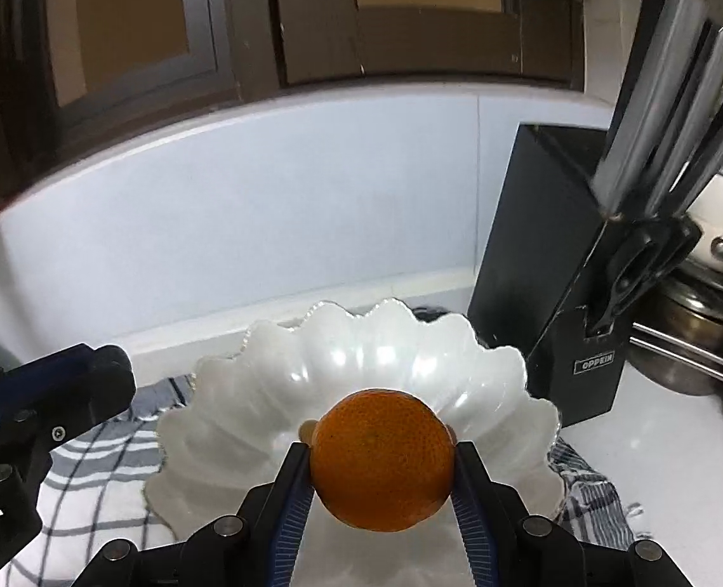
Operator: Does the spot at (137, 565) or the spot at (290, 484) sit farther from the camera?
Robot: the spot at (290, 484)
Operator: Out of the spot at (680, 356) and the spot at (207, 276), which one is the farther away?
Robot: The farther one is the spot at (207, 276).
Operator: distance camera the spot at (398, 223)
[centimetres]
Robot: Roughly 38.2 cm from the viewpoint.
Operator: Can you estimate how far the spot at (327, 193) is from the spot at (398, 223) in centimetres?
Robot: They're about 7.7 cm apart.
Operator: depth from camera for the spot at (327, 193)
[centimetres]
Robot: I'd say 35.4 cm.
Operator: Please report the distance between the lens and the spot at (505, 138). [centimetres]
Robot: Looks like 35.0 cm.
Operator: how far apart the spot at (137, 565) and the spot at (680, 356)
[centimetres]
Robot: Estimated: 38.2 cm.
